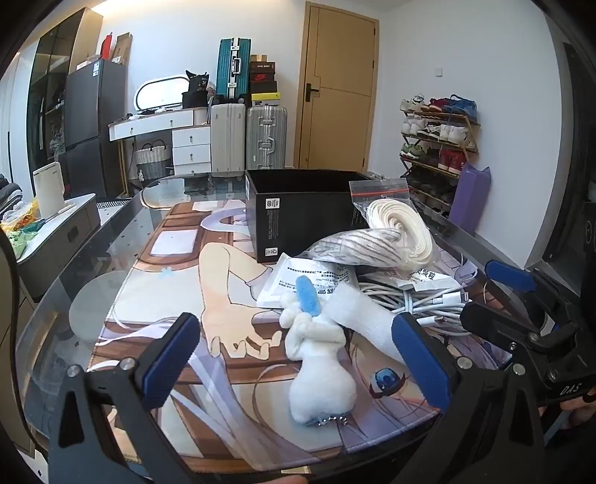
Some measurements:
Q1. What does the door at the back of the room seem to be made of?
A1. It seems to be made of wood.

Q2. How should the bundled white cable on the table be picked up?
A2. Grip the whole bundle together so that no loose loops snag on nearby items.

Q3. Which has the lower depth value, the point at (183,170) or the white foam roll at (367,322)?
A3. The white foam roll at (367,322), by the look of it.

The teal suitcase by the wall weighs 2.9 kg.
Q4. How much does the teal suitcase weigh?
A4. The teal suitcase weighs 2.9 kg.

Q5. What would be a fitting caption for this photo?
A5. Gripper above a cluttered table

